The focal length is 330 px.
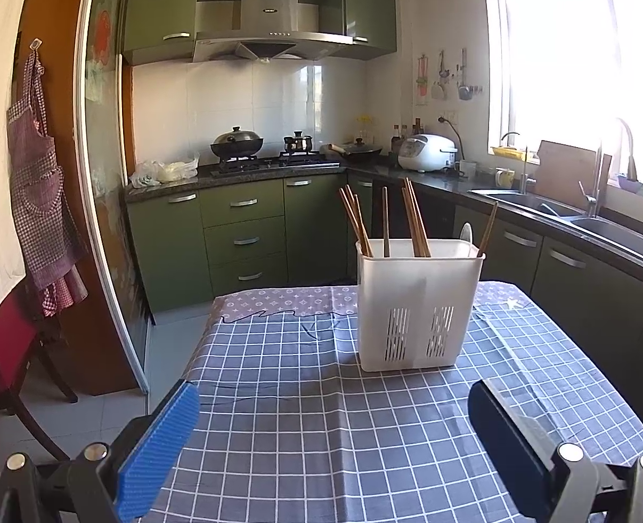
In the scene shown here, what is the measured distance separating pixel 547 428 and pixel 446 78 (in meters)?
1.984

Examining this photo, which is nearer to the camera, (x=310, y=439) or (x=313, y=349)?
(x=310, y=439)

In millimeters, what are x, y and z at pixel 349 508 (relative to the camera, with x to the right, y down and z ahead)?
(22, 211, 224)

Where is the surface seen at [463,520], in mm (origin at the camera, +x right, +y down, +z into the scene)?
(122, 220, 197)

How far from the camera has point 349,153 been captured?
1.984m

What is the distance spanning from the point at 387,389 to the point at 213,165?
203.8 centimetres

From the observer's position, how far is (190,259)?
5.659ft

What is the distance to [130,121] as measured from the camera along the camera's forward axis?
1.702 meters

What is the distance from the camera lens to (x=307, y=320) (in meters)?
0.517

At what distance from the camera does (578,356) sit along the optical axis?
379 mm

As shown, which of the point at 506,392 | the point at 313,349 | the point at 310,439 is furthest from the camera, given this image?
the point at 313,349

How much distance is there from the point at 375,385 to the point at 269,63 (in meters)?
2.275

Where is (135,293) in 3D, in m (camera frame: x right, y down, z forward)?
(-0.973, 0.145, 1.508)

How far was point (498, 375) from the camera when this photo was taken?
369 mm

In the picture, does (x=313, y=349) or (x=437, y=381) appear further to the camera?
(x=313, y=349)

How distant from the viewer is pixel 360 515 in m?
0.216

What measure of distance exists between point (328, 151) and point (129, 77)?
148.0cm

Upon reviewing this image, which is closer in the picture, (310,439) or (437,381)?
(310,439)

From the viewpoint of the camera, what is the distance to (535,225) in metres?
0.840

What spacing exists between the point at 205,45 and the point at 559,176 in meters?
1.907

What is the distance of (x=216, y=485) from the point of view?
9.59 inches

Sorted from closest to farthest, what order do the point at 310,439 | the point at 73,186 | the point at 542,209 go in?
the point at 310,439 < the point at 73,186 < the point at 542,209

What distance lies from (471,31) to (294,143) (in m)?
1.305
